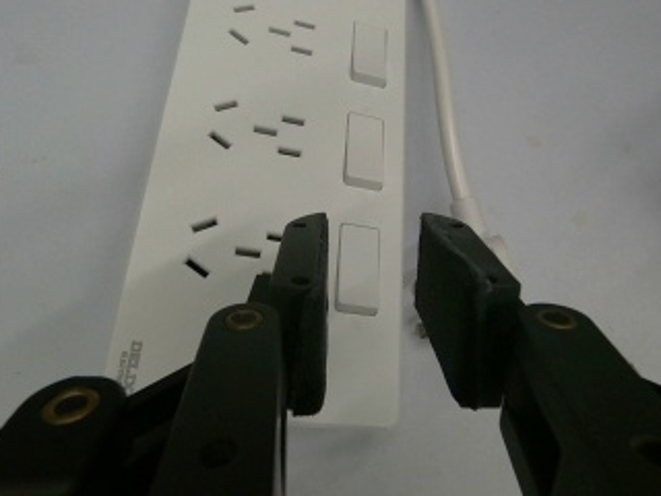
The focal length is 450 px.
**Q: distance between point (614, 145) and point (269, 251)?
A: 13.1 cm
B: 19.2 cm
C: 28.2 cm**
B: 19.2 cm

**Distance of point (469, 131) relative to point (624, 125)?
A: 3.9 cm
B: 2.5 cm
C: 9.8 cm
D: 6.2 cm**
C: 9.8 cm

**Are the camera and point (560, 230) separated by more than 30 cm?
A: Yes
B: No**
B: No

